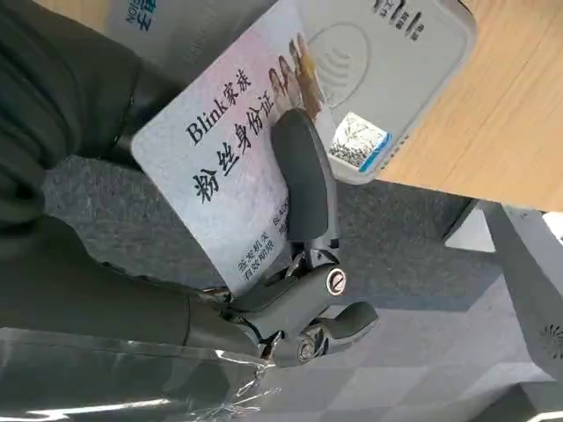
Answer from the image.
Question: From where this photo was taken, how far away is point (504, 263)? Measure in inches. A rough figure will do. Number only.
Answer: 46

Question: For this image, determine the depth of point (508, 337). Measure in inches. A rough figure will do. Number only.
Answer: 80

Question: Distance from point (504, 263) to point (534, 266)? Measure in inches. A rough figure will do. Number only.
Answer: 4

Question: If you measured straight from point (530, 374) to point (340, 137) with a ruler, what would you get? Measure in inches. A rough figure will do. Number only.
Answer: 119

